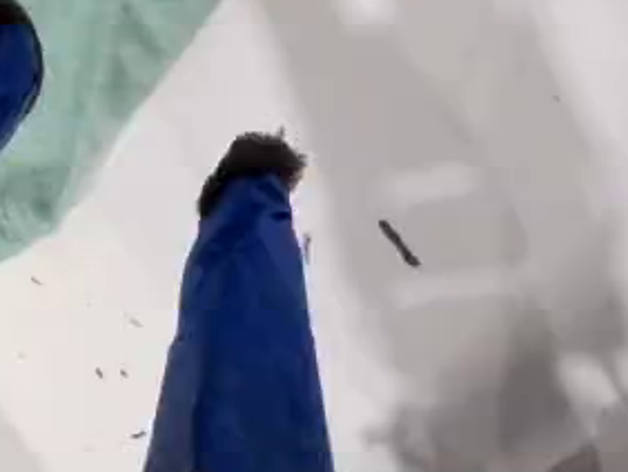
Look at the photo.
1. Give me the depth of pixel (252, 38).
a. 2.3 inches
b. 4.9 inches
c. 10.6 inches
c. 10.6 inches
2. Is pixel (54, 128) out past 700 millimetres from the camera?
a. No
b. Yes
a. No
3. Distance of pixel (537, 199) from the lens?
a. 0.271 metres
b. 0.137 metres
a. 0.271 metres
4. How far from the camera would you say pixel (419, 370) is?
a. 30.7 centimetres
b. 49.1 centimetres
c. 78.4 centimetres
a. 30.7 centimetres
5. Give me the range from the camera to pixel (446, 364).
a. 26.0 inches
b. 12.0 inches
b. 12.0 inches
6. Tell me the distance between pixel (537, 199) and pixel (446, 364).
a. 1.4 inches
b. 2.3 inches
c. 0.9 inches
b. 2.3 inches
